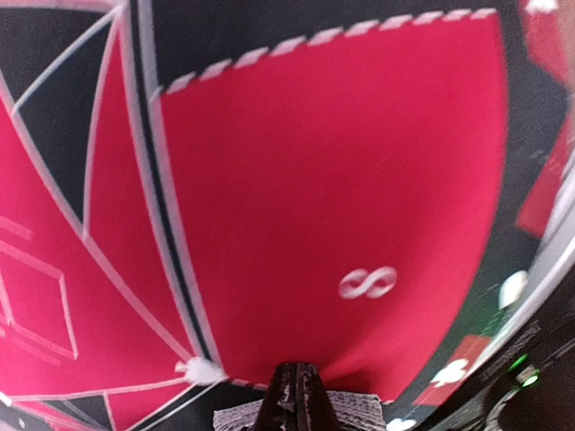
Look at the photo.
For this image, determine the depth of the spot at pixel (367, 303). 3 inches
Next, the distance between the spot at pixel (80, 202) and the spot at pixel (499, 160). 4 inches
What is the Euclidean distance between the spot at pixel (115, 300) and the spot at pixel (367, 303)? 3 inches
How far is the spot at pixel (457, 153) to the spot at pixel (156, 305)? 3 inches
